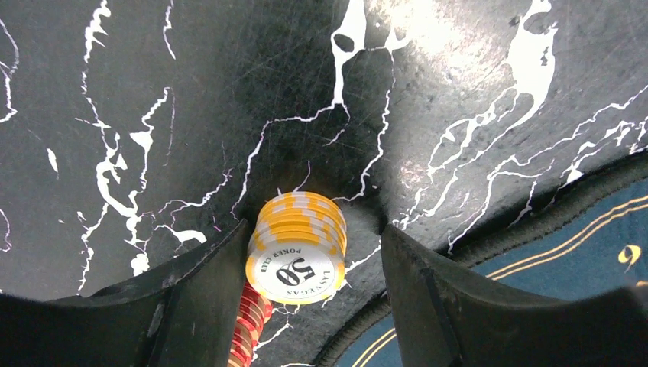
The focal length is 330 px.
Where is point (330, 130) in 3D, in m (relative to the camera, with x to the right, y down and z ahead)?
(0.005, -0.021, 0.122)

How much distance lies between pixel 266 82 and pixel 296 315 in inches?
5.09

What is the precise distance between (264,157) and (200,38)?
4.6 cm

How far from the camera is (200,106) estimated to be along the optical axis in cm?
11.7

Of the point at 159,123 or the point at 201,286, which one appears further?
the point at 159,123

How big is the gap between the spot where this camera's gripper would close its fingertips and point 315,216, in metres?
0.02

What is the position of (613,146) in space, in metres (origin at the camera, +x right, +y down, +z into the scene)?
(0.114, -0.016, 0.126)

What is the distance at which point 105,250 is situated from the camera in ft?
0.51

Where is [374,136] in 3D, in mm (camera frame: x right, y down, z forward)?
(21, -19, 124)

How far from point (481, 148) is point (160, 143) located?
12.3cm

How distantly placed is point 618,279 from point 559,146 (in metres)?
0.09

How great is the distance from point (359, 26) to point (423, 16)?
2.0 centimetres

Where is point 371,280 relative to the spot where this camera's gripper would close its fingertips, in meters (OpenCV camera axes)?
(0.030, 0.030, 0.019)

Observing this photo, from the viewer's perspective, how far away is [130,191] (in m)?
0.14

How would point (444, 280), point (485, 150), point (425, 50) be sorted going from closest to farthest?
point (444, 280) < point (425, 50) < point (485, 150)

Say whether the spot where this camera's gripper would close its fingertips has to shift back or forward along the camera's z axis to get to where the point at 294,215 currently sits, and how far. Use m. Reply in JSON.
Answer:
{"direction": "back", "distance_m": 0.022}

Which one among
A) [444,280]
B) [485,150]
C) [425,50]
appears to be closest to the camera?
[444,280]

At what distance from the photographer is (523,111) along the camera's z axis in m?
0.12

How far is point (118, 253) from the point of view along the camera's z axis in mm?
157

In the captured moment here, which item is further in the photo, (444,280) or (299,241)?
(299,241)

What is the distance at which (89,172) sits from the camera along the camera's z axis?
132mm

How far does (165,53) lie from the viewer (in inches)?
4.21

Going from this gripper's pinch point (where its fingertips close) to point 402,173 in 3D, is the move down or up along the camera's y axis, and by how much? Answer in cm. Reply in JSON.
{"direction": "up", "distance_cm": 2.3}

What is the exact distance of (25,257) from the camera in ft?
0.52

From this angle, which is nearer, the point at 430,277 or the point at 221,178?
the point at 430,277

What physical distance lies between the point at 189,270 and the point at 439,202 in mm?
102

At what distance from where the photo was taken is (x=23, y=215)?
0.473ft
